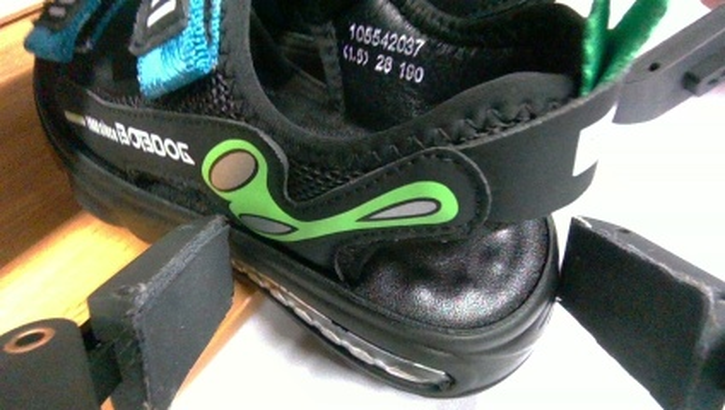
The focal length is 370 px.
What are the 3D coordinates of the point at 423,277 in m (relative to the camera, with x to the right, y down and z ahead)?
(0.014, 0.017, 0.086)

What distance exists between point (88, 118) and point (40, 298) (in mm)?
66

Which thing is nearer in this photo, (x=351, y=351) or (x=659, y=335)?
(x=659, y=335)

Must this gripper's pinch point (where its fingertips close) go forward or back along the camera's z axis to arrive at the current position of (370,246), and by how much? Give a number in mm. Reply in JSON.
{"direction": "back", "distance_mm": 30}

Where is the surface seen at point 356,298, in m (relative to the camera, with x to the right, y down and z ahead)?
(-0.001, 0.022, 0.089)

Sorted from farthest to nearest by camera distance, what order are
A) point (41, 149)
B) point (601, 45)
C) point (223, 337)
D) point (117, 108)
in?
point (41, 149)
point (223, 337)
point (117, 108)
point (601, 45)

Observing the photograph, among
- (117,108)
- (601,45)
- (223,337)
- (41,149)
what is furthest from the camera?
(41,149)

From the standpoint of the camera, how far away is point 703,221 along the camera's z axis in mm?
148

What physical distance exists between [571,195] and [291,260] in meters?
0.07

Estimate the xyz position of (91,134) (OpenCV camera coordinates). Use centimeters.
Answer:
(-7.3, -1.9, 9.9)

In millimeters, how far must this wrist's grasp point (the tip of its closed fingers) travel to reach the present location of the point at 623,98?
82

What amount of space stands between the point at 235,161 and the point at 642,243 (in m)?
0.09

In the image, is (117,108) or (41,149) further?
(41,149)

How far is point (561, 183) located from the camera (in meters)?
0.07

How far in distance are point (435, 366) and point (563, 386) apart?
0.05 meters

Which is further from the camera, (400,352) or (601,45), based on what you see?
(400,352)

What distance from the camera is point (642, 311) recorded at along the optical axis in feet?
0.22

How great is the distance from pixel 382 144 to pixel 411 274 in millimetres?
31

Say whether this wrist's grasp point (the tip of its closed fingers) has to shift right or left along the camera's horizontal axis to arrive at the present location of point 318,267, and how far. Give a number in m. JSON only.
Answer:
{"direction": "left", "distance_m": 0.021}

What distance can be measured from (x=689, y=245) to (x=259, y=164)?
0.534 feet

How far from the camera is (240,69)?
0.07m

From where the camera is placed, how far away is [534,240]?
89 millimetres

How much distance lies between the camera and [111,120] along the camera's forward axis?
92 millimetres

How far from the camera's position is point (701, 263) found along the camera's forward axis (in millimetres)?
138

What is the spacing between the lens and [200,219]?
0.09 m

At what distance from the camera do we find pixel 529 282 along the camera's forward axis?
0.08 metres

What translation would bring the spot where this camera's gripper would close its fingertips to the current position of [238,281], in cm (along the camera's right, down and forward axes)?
(-5.2, 1.8, 1.2)
